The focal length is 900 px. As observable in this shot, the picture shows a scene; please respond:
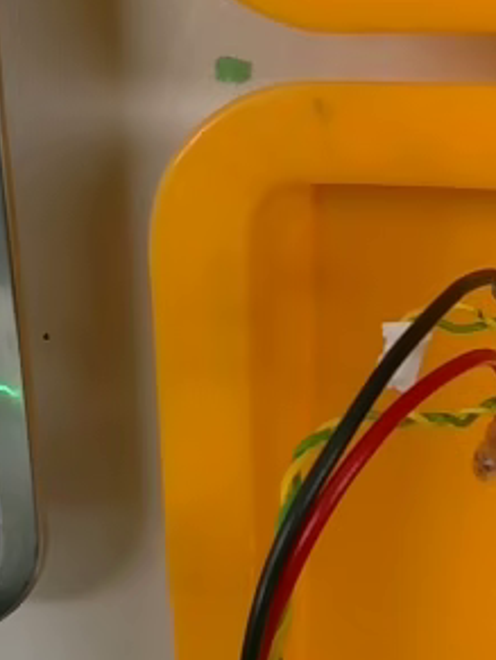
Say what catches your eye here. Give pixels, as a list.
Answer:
- limp red-and-black cable (325, 497)

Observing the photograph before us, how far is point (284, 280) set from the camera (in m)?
0.184

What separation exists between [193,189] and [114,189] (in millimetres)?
78

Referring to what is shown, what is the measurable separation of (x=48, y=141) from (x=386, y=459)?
0.112 m

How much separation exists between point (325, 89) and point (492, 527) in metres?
0.134

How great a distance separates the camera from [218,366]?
0.151 metres

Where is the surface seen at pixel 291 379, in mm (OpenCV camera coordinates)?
(10, 11, 200)

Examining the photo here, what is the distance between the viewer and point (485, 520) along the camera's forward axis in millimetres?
223

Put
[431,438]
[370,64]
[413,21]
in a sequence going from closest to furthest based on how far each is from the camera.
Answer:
[413,21], [370,64], [431,438]

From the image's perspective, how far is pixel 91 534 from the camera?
248 millimetres

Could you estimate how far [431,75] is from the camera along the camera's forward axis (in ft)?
0.636

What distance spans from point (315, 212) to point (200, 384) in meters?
0.069

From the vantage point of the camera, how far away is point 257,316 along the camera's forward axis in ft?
0.489

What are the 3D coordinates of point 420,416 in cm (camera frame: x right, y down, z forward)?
(3.8, 1.9, 19.4)

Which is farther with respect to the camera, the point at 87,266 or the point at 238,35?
the point at 87,266

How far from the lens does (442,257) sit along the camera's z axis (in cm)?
20.4

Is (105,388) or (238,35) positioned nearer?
(238,35)

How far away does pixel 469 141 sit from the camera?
0.431ft
